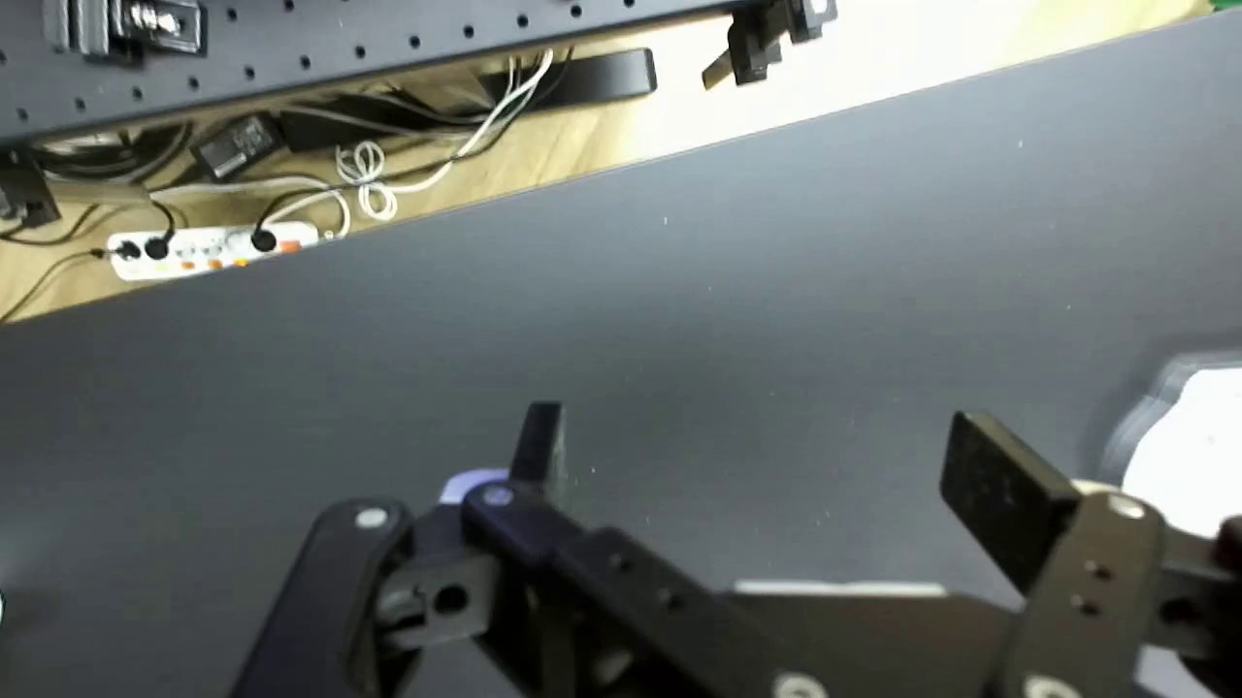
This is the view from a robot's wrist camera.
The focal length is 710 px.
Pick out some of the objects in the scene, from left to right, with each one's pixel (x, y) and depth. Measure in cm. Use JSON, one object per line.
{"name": "white power strip", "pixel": [195, 251], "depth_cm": 119.9}
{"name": "black power adapter", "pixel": [235, 148], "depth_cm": 119.4}
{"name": "white coiled cable", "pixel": [360, 166], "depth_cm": 124.7}

